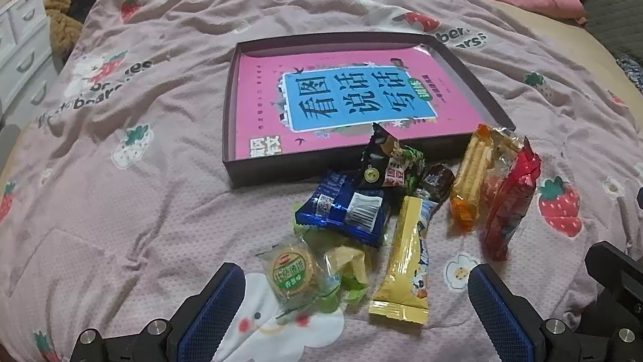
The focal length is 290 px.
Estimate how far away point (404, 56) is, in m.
0.395
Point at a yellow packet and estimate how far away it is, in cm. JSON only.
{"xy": [399, 298], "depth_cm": 18.1}
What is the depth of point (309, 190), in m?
0.242
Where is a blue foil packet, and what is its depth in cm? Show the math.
Pixel: (337, 206)
Opposite edges: (311, 196), (387, 218)
Span in the image = √((387 − 311)² + (218 − 196)²) = 79 px
Actual span ≈ 5.6 cm
Depth = focal length × actual span / span in the image = 290 × 5.6 / 79 = 20.6 cm
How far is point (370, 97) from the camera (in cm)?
32.3
